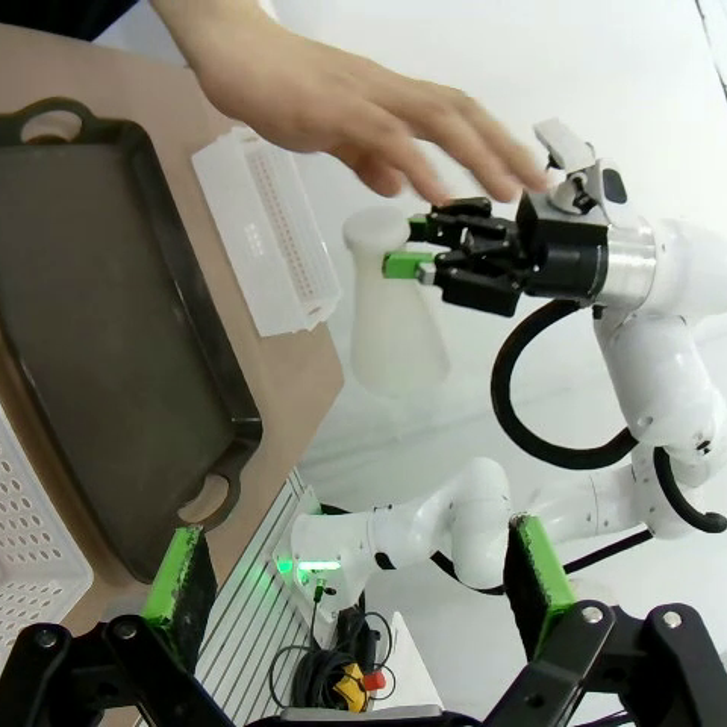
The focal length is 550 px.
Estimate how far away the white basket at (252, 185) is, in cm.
72.2
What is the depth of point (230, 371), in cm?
61.4
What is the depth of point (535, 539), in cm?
12.0
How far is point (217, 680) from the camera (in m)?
0.69
